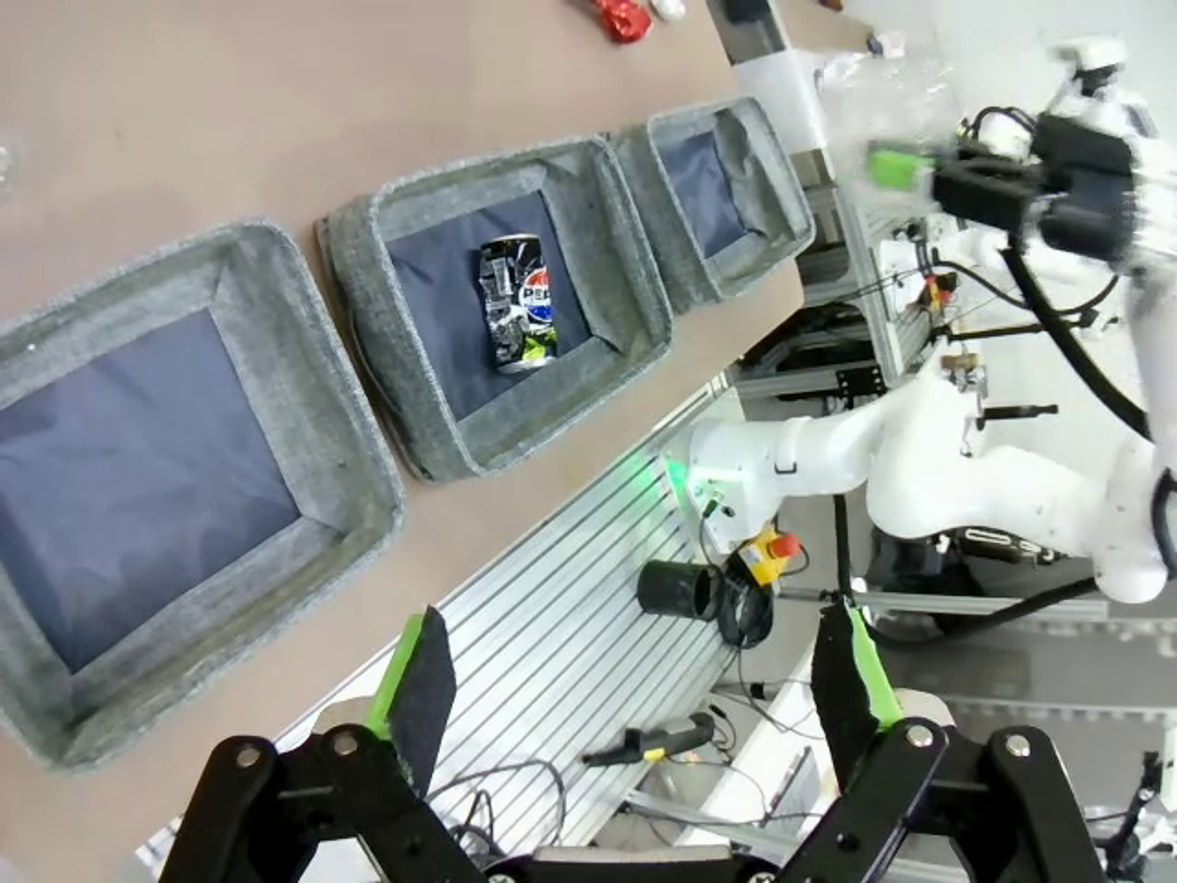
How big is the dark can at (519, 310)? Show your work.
True size ≈ 11.1 cm
Edges: (506, 238), (530, 368)
Size in the image = sqrt((530 - 506)^2 + (368 - 238)^2) = 132 px
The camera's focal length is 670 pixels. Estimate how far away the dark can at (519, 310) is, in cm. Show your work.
Distance = focal length * true size / size in the image = 670 * 11.1 / 132 = 56.3 cm
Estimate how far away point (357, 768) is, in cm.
9.0
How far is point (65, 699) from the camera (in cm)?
29.4
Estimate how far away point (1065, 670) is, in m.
2.55
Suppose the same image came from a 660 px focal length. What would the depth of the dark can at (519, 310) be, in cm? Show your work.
Distance = focal length * true size / size in the image = 660 * 11.1 / 132 = 55.5 cm
